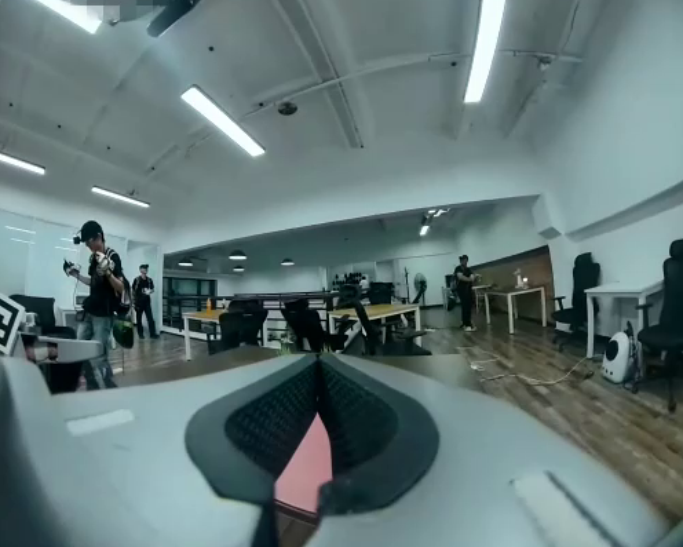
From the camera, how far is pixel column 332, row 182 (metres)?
3.080 m
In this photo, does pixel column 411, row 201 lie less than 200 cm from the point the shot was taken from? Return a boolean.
false
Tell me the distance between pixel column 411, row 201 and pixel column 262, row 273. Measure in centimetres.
398.6 cm
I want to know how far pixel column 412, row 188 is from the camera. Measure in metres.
2.781 m
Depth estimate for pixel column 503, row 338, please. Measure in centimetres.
287.4 cm
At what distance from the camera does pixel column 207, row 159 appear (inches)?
117.5 in
